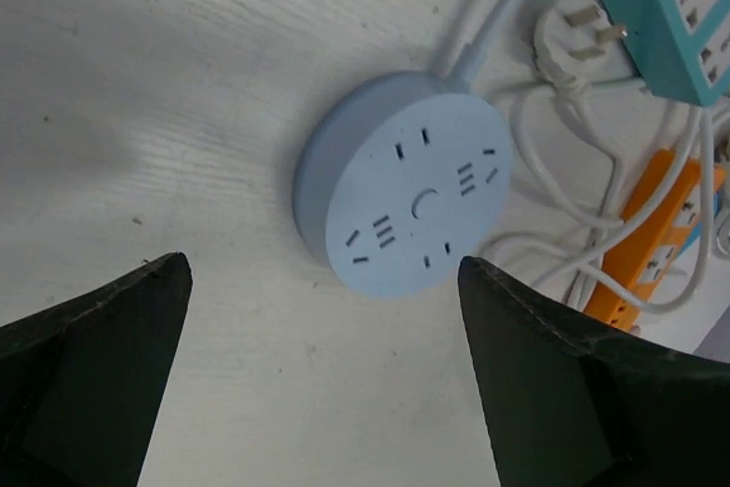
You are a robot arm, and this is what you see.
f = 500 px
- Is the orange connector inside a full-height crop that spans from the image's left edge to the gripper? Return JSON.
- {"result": "no"}
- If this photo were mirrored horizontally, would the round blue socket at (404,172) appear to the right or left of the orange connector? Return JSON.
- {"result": "right"}
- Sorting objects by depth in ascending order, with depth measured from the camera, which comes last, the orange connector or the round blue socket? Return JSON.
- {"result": "the orange connector"}
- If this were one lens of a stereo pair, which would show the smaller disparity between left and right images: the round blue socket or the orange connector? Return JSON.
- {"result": "the orange connector"}
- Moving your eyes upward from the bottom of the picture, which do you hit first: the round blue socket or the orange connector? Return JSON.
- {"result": "the orange connector"}
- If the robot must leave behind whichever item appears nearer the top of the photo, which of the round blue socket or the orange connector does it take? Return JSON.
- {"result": "the orange connector"}
